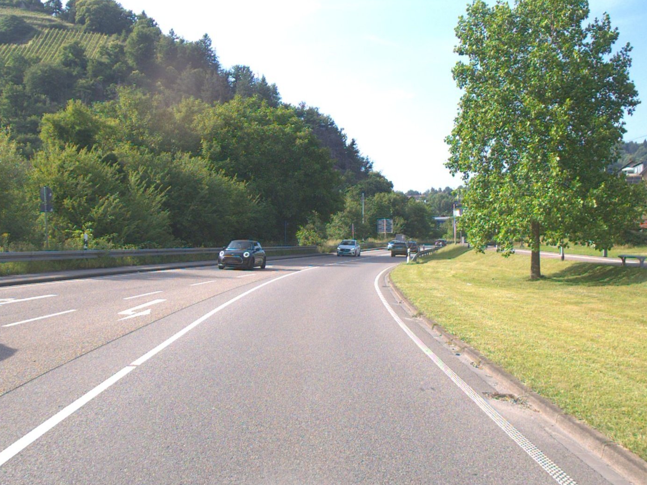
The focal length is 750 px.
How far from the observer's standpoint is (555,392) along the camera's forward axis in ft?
23.6

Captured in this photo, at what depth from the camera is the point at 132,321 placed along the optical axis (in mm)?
13604

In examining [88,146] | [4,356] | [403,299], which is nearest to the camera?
[4,356]

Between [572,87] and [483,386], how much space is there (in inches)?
924

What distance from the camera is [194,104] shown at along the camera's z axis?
6712cm

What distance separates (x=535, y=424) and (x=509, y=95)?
25.6 meters

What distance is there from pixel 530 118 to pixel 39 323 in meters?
21.8

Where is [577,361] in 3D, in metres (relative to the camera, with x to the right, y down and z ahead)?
(3.09, 1.38, 9.24)

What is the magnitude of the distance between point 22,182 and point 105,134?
17.8m

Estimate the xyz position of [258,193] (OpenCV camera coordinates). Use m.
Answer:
(-4.77, -3.40, 55.17)

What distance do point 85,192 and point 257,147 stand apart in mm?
28466

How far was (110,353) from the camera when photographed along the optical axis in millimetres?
9876

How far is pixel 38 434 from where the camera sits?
5.74 meters

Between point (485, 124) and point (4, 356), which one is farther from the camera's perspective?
point (485, 124)

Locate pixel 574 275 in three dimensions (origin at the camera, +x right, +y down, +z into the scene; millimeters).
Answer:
(10934, 1381, 33044)

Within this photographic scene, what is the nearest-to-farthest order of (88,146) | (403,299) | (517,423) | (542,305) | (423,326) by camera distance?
(517,423), (423,326), (542,305), (403,299), (88,146)

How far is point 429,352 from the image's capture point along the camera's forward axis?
10474 mm

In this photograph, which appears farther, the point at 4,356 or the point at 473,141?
the point at 473,141

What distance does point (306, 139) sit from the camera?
65.8 meters

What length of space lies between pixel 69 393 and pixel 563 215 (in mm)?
23896

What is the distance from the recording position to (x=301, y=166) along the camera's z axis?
67995 mm

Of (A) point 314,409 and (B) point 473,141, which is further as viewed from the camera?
(B) point 473,141

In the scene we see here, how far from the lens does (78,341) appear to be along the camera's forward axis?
423 inches
